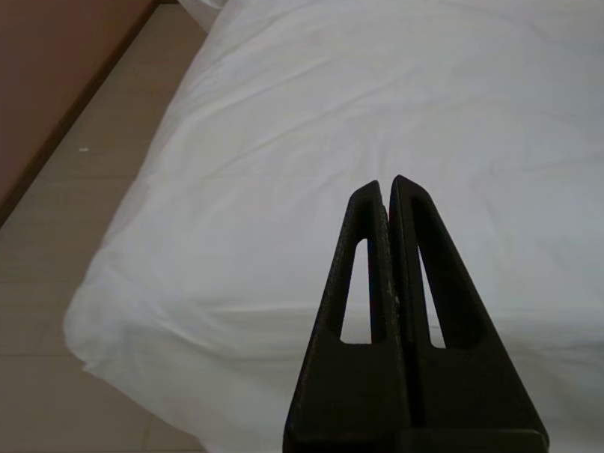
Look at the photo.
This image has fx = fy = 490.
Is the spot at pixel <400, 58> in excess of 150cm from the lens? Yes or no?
no
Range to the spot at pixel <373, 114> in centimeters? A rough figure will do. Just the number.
59
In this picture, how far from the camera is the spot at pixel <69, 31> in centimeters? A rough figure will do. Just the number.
174
